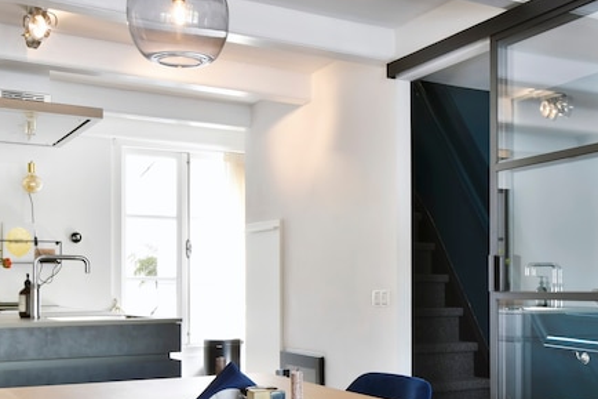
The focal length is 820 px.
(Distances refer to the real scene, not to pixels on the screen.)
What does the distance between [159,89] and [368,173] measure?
84.2 inches

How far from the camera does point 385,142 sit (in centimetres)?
543

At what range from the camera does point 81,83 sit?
656 centimetres

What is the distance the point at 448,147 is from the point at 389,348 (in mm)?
2016

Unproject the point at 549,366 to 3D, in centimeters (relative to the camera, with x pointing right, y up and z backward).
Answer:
(122, -81, -395)

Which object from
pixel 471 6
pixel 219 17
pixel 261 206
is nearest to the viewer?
pixel 219 17

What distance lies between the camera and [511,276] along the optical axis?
165 inches

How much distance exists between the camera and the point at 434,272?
6566 mm

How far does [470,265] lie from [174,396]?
4.23 meters

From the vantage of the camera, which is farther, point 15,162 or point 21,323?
point 15,162

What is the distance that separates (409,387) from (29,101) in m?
3.47

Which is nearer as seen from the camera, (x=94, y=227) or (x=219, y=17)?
(x=219, y=17)

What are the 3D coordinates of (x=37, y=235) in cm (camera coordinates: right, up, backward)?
(-243, -33, -762)

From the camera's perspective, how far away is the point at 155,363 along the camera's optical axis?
4150mm

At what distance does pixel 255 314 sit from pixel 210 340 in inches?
62.9

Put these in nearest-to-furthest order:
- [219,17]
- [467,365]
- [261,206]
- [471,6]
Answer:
[219,17] → [471,6] → [467,365] → [261,206]

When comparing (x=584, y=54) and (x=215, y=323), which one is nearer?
(x=584, y=54)

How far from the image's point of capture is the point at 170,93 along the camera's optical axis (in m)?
6.98

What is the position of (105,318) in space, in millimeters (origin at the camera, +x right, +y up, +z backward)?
(-1005, -615, -4236)

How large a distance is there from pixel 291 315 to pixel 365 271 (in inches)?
47.1

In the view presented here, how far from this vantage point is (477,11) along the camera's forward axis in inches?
178

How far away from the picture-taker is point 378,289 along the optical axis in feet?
17.8

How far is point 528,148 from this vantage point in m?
4.14
